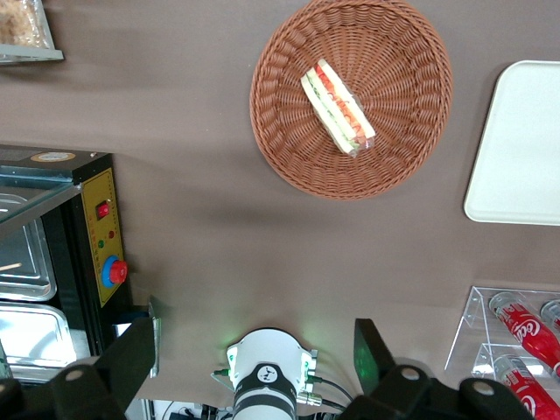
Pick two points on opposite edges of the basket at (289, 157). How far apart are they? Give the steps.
Physical size ~ 29.2 cm
Edges: (249, 100), (451, 100)
Size in pixels = 451 - 249 = 202 px
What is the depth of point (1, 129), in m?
0.590
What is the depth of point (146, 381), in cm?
82.4
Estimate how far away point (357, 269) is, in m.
0.672
